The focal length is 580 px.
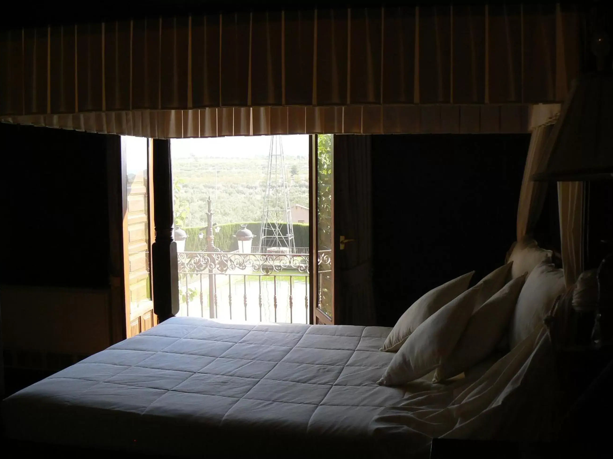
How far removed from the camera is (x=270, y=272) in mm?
7479

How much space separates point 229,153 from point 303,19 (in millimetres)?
6663

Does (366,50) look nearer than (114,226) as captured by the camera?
Yes

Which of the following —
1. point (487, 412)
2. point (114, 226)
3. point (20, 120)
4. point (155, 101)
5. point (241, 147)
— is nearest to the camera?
point (487, 412)

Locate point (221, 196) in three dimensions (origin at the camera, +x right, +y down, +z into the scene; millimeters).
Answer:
(-1324, -510, 9000)

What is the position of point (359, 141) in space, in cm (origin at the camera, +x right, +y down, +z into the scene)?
(44, -73, 474)

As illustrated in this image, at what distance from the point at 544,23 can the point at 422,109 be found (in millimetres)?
1343

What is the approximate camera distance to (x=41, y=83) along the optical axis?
2.46 metres

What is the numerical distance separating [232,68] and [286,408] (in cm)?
131

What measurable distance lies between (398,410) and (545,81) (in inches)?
51.5

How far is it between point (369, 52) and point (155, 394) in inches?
62.5

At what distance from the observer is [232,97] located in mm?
2237

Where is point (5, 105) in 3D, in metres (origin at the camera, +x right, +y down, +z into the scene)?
(-1.31, -0.54, 2.51)

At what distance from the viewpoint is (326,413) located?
2.09 metres

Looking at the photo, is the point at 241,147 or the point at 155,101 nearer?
the point at 155,101

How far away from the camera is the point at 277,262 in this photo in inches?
293

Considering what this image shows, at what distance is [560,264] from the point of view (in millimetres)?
2850

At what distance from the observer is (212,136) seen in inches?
142

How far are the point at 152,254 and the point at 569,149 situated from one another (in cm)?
306

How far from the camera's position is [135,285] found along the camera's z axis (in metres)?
5.31

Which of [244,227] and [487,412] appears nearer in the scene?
[487,412]

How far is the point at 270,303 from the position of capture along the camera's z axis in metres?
8.01

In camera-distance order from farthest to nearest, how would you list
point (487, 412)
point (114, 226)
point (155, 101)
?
point (114, 226), point (155, 101), point (487, 412)
